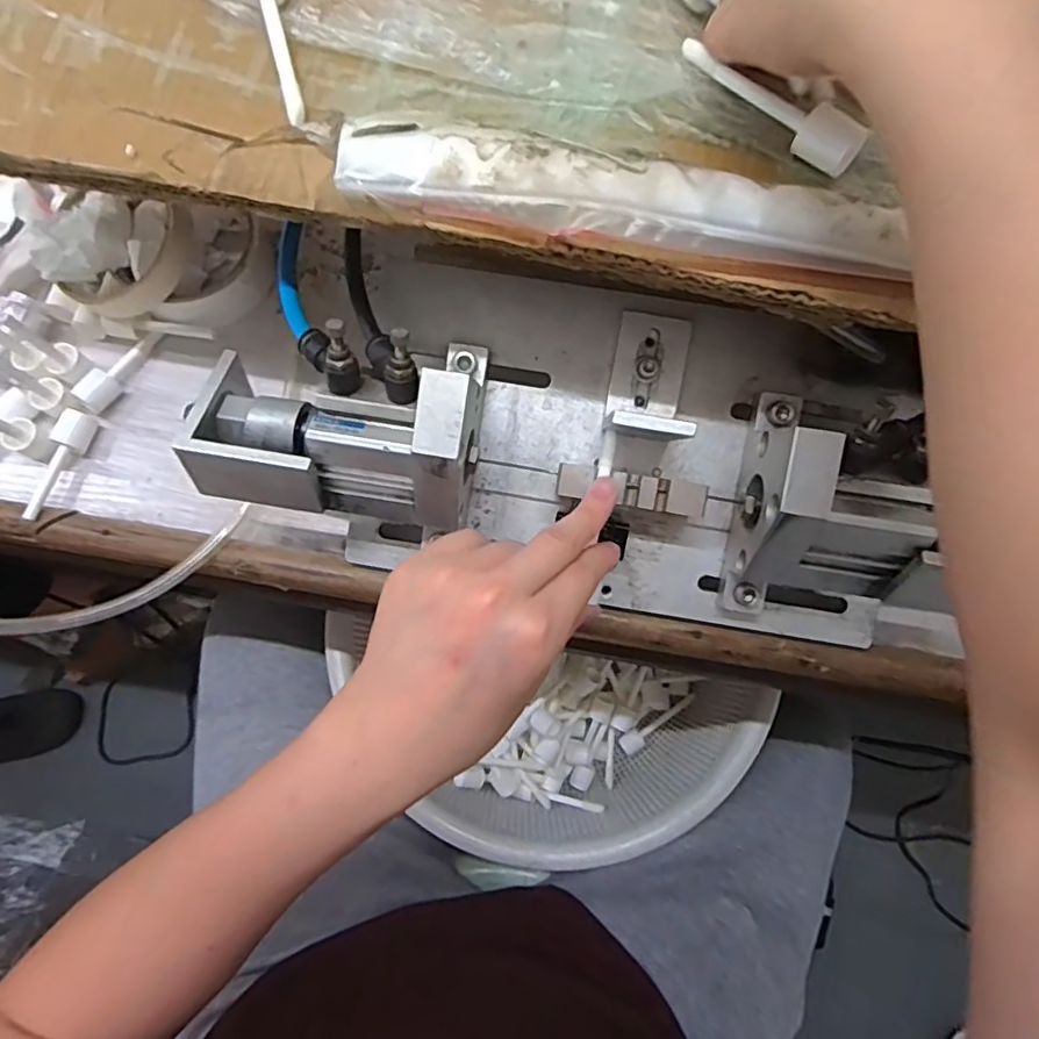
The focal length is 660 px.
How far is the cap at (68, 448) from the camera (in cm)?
37.1
